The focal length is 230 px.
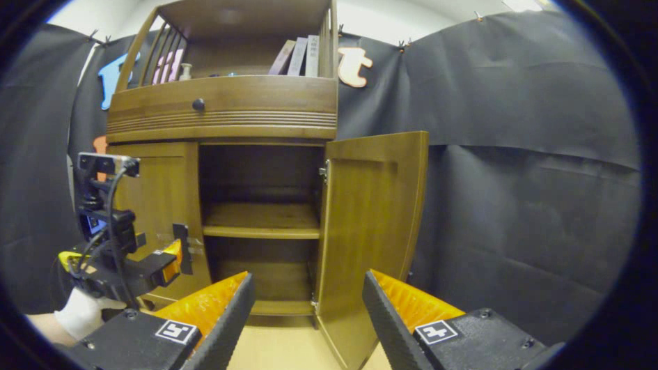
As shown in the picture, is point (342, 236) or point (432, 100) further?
point (432, 100)

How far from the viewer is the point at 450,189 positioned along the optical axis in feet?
2.79

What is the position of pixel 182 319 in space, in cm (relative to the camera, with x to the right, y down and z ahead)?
(-6.7, 7.3, 7.0)

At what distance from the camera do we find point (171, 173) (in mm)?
381

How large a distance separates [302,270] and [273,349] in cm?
36.4

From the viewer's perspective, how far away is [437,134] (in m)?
0.92

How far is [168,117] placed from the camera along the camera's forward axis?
0.35 m

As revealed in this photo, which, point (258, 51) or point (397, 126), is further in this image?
point (397, 126)

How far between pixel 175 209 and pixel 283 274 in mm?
478

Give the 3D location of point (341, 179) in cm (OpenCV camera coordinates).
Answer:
(2.2, -1.1, 38.8)

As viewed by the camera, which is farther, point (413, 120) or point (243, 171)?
point (413, 120)

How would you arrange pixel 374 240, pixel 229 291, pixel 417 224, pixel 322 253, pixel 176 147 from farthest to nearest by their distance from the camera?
pixel 322 253
pixel 176 147
pixel 374 240
pixel 417 224
pixel 229 291

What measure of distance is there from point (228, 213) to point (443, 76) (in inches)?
43.08

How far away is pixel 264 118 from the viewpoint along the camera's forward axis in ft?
1.32

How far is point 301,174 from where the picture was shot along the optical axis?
0.80 m

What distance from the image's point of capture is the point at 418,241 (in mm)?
1068

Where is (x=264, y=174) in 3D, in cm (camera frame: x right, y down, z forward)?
(-22.7, -4.3, 76.4)

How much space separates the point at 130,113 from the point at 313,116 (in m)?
0.42

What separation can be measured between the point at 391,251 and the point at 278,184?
61.0 centimetres

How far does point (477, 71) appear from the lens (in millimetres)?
640

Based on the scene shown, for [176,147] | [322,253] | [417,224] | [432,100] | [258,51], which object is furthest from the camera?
[432,100]

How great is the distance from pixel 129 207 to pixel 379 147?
54.3cm

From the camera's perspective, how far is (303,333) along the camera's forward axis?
1.684ft
